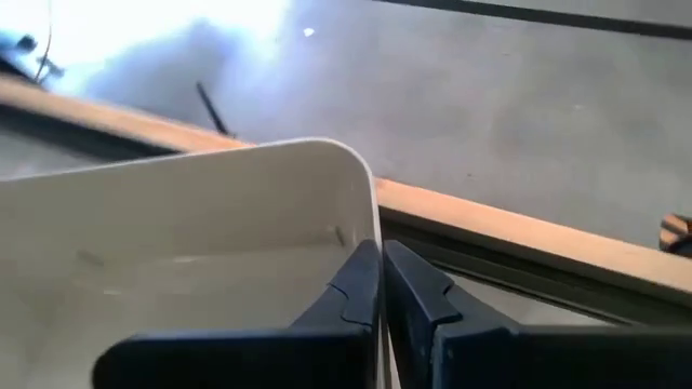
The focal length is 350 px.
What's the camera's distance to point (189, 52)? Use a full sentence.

From the lens, point (189, 52) is about 59.0 in away.

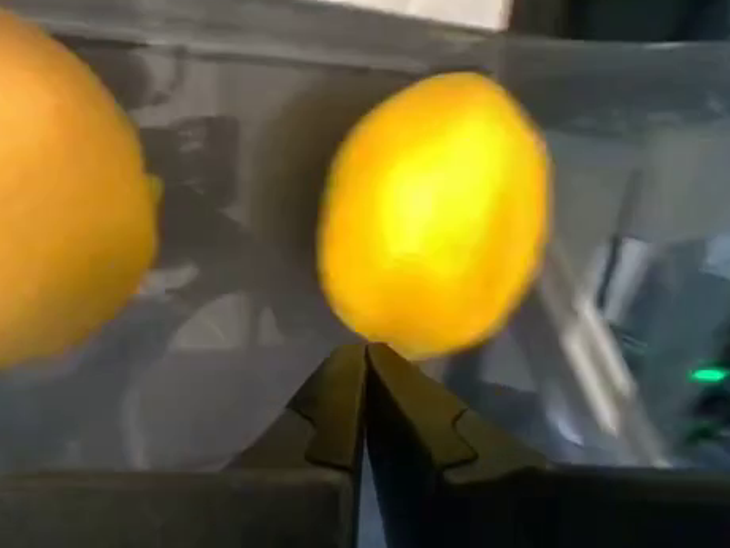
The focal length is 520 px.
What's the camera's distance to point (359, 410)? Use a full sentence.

From the lens, point (359, 410) is about 2.9 in away.

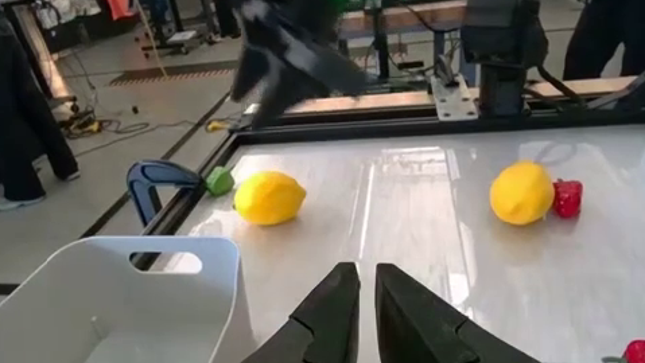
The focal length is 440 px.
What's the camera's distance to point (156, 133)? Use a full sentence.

From the lens, point (156, 133) is about 126.2 in away.

